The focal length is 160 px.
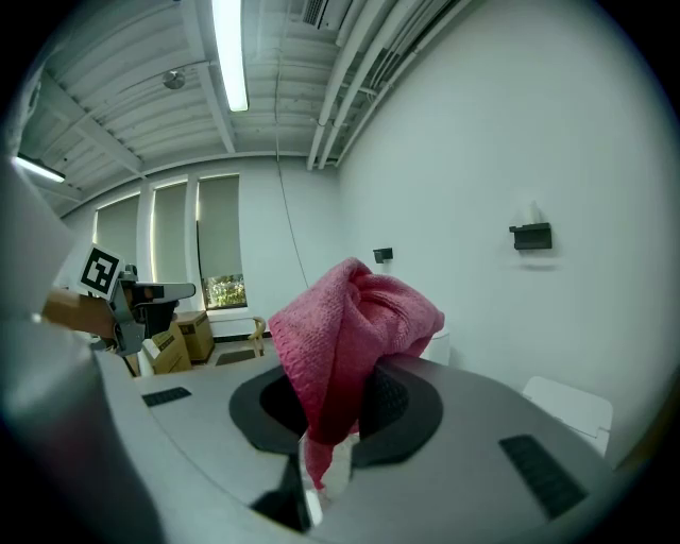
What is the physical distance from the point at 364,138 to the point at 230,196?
6.757 feet

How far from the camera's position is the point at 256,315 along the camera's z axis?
6.845 feet

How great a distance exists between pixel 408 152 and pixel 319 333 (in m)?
1.42

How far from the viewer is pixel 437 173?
0.85 meters

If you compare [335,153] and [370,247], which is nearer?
[370,247]

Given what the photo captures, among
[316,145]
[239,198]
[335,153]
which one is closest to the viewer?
[316,145]

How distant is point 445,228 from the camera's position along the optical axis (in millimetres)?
873

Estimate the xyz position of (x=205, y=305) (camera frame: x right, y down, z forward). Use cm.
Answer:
(-210.9, 56.7, 201.5)

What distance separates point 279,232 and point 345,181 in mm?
1189

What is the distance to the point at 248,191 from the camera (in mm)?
2034

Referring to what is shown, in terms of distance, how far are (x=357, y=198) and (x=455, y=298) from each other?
156.0cm

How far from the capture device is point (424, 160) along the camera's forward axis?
0.91 meters

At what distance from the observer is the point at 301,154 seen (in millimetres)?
2114

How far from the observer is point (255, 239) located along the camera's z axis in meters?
2.08

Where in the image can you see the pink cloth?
(351, 320)

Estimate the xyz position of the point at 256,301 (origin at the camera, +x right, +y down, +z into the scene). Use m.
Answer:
(-1.209, 0.458, 2.090)

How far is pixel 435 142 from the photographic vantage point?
795 mm

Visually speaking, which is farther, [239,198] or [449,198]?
[239,198]
